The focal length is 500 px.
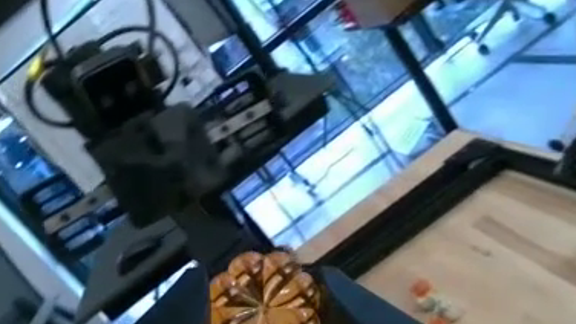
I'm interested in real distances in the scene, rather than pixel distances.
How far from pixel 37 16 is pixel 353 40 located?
2.09m

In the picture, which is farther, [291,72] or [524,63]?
[524,63]

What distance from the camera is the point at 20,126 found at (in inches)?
113.97

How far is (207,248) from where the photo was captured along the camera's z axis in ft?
2.04

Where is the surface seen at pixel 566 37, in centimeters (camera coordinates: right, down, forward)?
(147.3, -65.9, 291.1)

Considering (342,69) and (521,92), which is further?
(342,69)

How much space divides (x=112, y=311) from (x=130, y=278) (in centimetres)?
8.3

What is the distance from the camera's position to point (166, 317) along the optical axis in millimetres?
76

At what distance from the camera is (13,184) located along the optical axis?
337.5 cm

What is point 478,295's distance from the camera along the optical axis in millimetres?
518

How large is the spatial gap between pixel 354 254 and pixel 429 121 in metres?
2.46

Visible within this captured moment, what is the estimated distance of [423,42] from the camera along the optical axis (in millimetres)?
3575

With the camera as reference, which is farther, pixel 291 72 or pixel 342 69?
pixel 342 69

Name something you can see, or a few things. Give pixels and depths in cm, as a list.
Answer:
- small orange faceted trinket (262,306): 9.6 cm

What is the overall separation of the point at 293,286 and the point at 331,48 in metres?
3.50

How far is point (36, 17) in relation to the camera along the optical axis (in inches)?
122.76

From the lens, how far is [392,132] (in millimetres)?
3224

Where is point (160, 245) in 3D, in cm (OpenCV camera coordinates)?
(-28.9, 18.8, 108.3)
